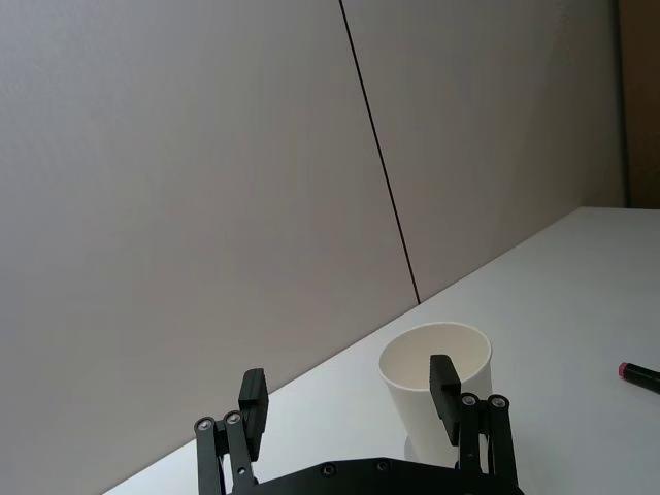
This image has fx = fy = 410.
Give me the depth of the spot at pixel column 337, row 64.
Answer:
51 cm
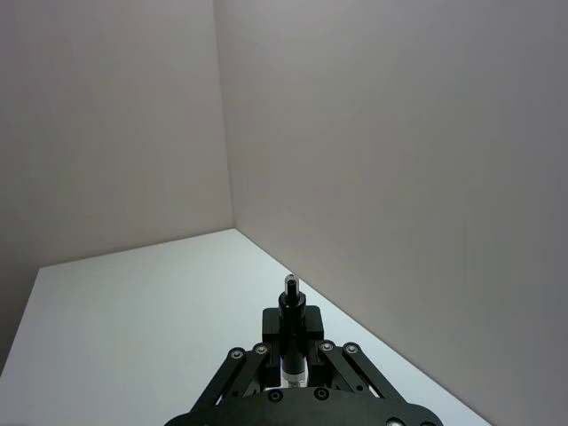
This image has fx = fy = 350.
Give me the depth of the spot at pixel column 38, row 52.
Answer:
72 cm
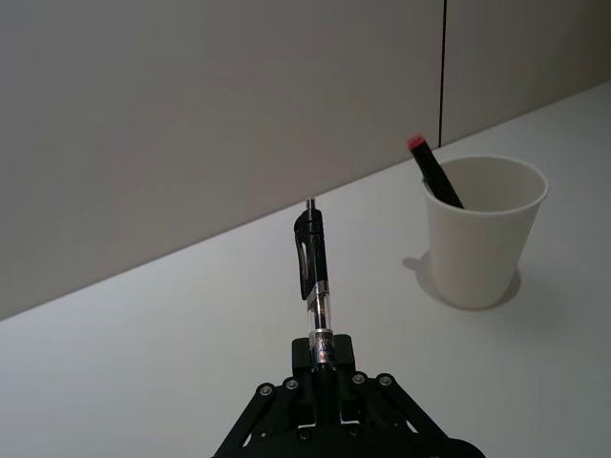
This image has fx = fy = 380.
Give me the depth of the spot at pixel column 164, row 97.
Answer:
37 cm
